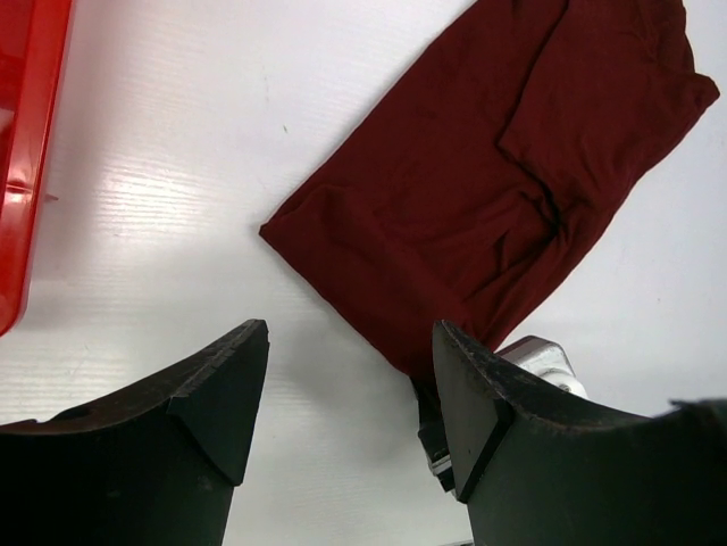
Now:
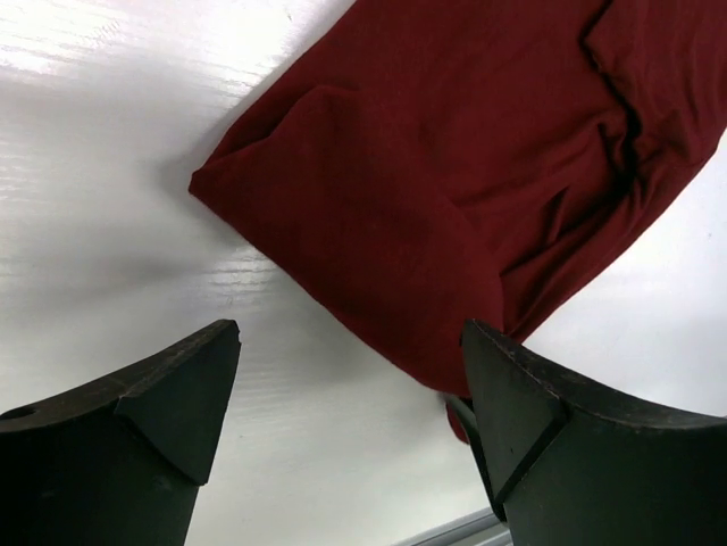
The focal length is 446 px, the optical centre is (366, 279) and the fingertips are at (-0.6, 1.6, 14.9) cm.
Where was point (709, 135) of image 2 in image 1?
[608, 192]
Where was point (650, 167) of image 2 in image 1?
[567, 216]
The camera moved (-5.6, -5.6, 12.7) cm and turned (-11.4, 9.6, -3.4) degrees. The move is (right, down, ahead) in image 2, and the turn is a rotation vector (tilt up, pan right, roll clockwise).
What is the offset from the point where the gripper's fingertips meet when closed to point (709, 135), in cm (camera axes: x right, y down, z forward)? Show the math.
Match in image 1: (608, 192)
Lens distortion: small
With the camera's turn undone = (608, 192) rotated by (11.4, -9.6, 3.4) degrees = (536, 118)
Parallax in x = 536 − 709 = -173 px
Pixels from centre = 536 − 366 = 170 px
Depth = (focal length × move right − pixels from centre × move ahead) / parallax = (446 × (-5.6) − 170 × 12.7) / (-173) = (-2497.6 − 2159) / (-173) = -4656.6 / (-173) = 26.9 cm
Right of the camera ≈ 21.0 cm
Down from the camera ≈ -8.8 cm
Offset = (right, down, depth) − fingertips = (21.0, -8.8, 26.9) − (-0.6, 1.6, 14.9) = (21.6, -10.4, 12.0) cm
Between the fingers? no
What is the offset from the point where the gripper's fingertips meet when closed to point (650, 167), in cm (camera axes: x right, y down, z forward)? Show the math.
Match in image 1: (567, 216)
Lens distortion: small
With the camera's turn undone = (567, 216) rotated by (11.4, -9.6, 3.4) degrees = (495, 138)
Parallax in x = 495 − 650 = -155 px
Pixels from centre = 495 − 366 = 129 px
Depth = (focal length × move right − pixels from centre × move ahead) / parallax = (446 × (-5.6) − 129 × 12.7) / (-155) = (-2497.6 − 1638.3) / (-155) = -4135.9 / (-155) = 26.7 cm
Right of the camera ≈ 17.2 cm
Down from the camera ≈ -6.8 cm
Offset = (right, down, depth) − fingertips = (17.2, -6.8, 26.7) − (-0.6, 1.6, 14.9) = (17.8, -8.4, 11.8) cm
Between the fingers? no
